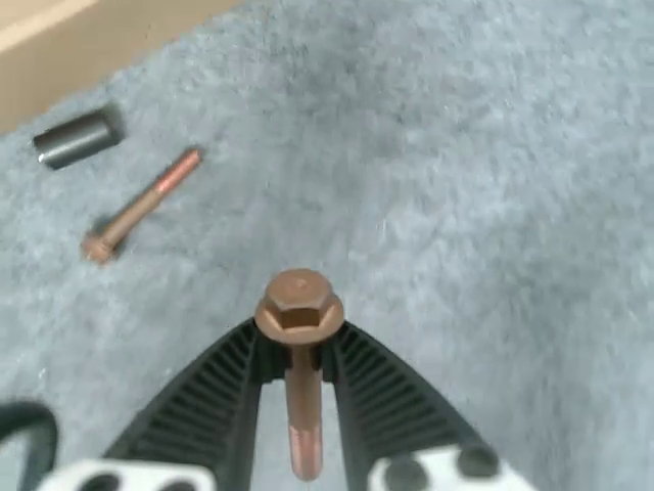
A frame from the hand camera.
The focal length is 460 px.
Input: What is the longest dimension of the dark sleeve at (77,138)?
Options: 87mm | 42mm
Output: 42mm
Input: Check which of the copper bolt at (298,353) and the dark sleeve at (77,138) is farther from the camera.
Options: the copper bolt | the dark sleeve
Output: the dark sleeve
Input: How far is the copper bolt at (298,353) located from the dark sleeve at (77,138)?
Options: 102mm | 61mm | 170mm | 37mm
Output: 170mm
